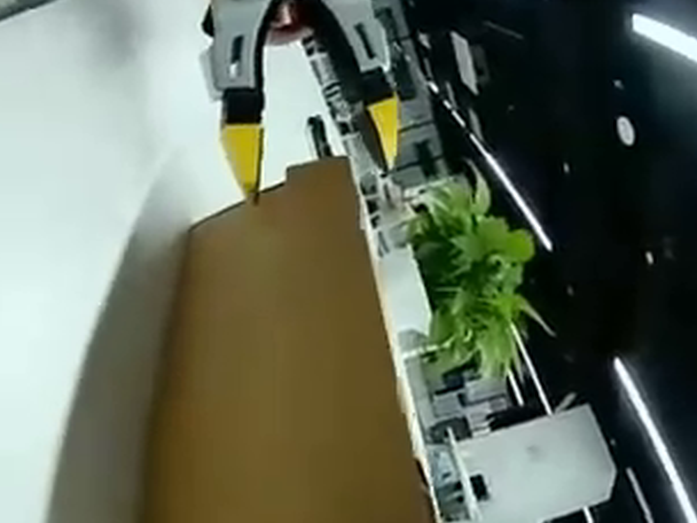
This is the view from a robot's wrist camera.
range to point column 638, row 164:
9.7 ft.
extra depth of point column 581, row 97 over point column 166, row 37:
10.2 ft.
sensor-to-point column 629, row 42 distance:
8.5 ft.
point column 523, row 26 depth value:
12.9 ft.
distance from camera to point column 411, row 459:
0.4 ft.
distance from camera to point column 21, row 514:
0.4 ft.
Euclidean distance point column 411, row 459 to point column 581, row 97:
13.5 ft.
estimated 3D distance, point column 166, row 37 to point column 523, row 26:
14.6 ft.
